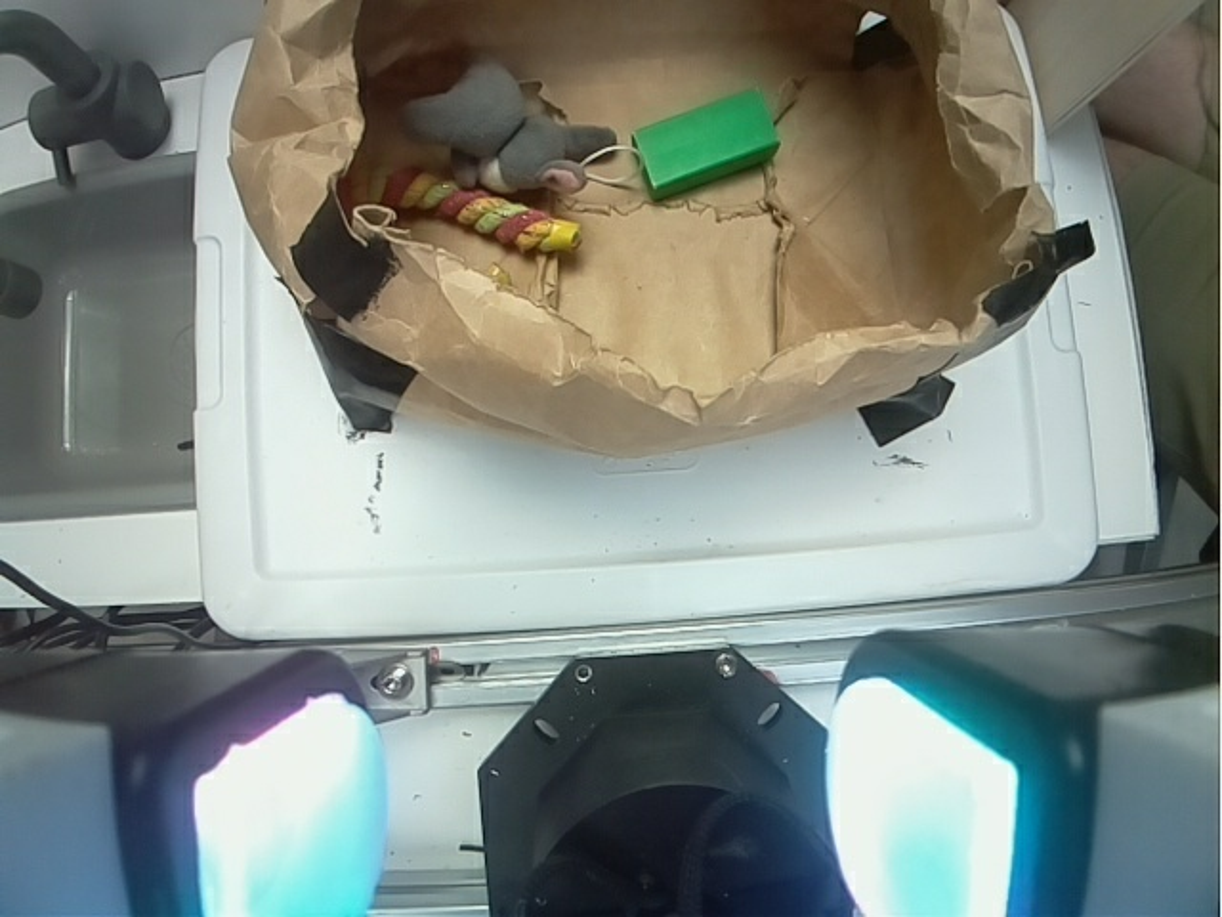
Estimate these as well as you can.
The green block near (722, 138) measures 3 centimetres across.
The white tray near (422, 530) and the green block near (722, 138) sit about 22 centimetres from each other.
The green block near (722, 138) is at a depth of 27 centimetres.
